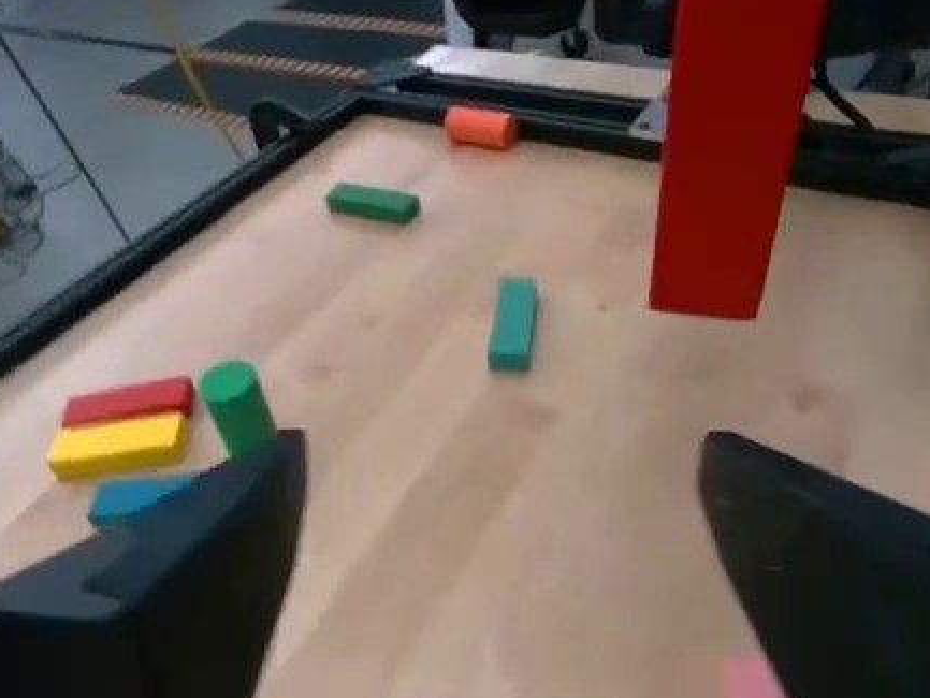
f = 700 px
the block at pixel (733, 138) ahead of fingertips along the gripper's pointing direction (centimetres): 5
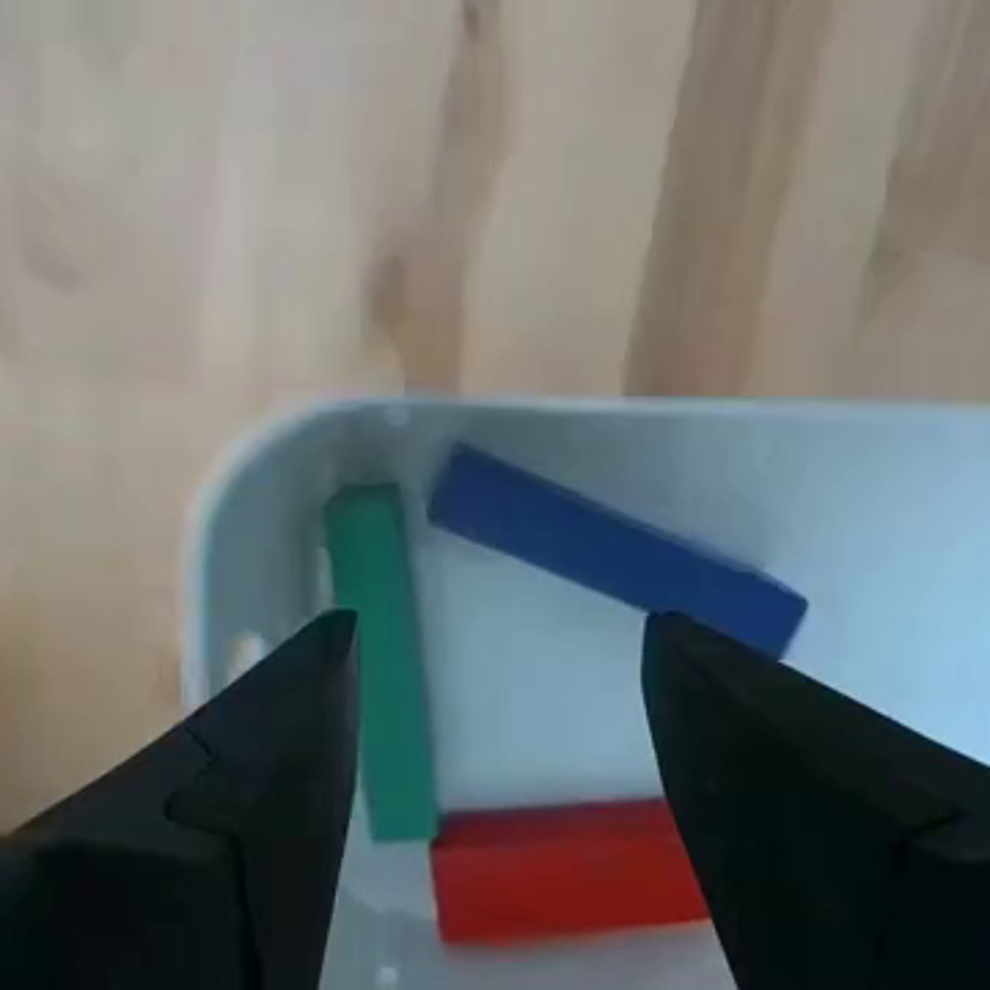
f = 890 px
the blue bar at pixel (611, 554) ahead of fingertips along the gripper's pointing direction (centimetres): 8
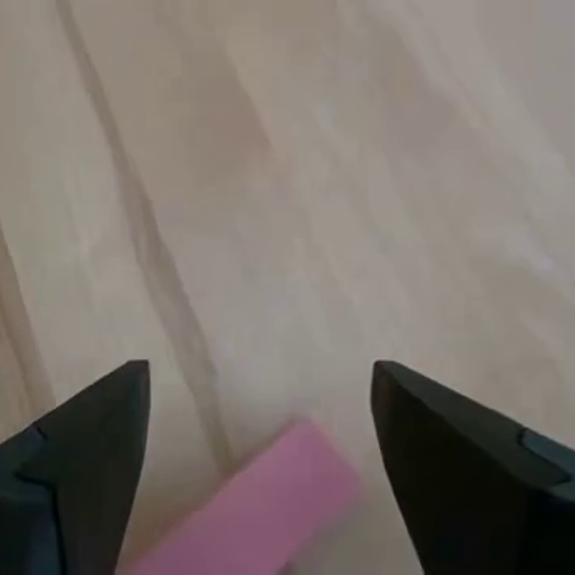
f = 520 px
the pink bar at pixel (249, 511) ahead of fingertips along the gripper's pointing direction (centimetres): 1
